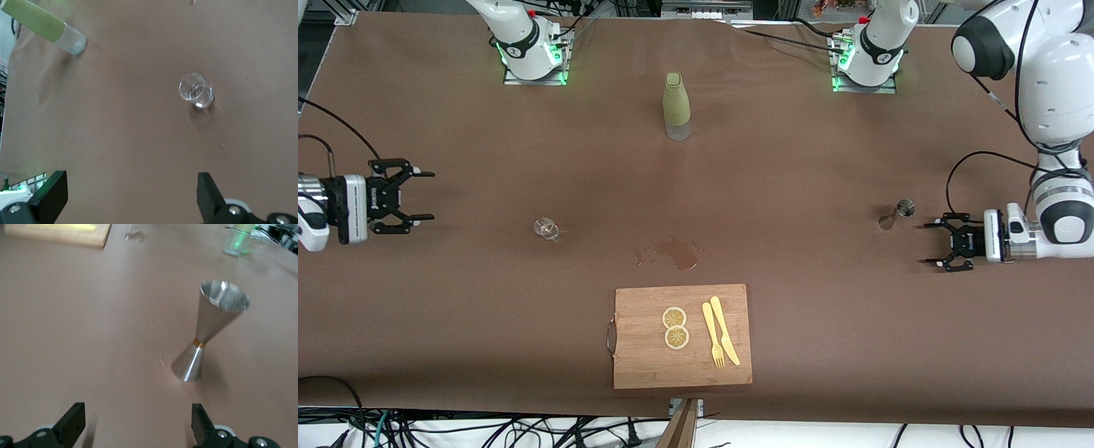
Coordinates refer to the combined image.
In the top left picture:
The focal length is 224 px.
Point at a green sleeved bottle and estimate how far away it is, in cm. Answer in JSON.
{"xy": [44, 27], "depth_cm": 59.3}
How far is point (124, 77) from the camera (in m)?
0.567
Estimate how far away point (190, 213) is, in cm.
38.3
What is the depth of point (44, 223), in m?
0.115
